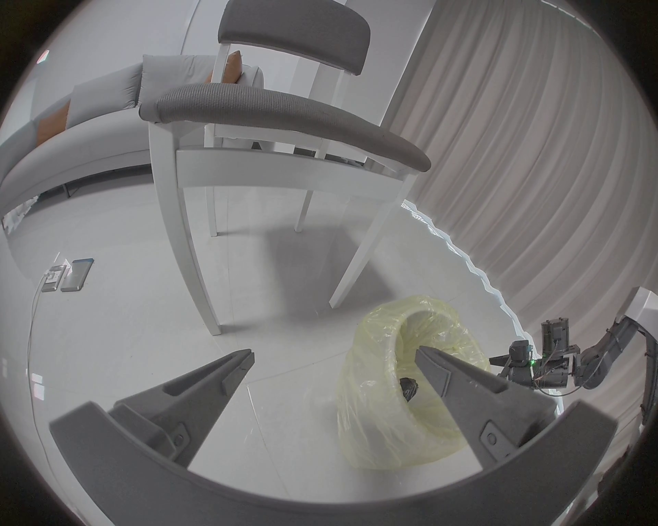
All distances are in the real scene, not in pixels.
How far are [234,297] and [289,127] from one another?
1.447 ft

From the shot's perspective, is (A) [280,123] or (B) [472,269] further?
(B) [472,269]

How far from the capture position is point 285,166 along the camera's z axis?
179 millimetres

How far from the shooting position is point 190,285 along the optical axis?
0.761ft

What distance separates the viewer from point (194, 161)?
0.425 feet

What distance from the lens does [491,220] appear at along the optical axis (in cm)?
97.9

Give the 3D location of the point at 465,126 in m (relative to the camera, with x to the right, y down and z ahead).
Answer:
(1.062, -1.075, 0.940)

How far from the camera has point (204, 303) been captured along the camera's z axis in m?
0.274

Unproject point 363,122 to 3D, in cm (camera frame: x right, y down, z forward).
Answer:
(3.9, -16.2, 16.6)

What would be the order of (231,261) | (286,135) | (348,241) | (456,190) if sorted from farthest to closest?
(456,190)
(348,241)
(231,261)
(286,135)

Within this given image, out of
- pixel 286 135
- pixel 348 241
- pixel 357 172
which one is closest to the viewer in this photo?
pixel 357 172

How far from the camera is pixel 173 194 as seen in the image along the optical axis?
0.138m

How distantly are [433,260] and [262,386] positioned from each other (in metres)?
1.036

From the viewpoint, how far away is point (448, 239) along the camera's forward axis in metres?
1.288

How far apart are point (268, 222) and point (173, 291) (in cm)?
45.6

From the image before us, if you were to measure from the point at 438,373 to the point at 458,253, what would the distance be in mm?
1502

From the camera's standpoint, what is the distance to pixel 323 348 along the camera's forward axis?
428 mm

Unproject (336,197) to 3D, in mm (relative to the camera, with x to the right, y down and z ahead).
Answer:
(46, -443, 1132)

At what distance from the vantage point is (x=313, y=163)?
189mm

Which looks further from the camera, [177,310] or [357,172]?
[177,310]

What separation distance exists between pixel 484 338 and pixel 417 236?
0.746 metres

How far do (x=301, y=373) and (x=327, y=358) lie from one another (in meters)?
0.075

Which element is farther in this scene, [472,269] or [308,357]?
[472,269]
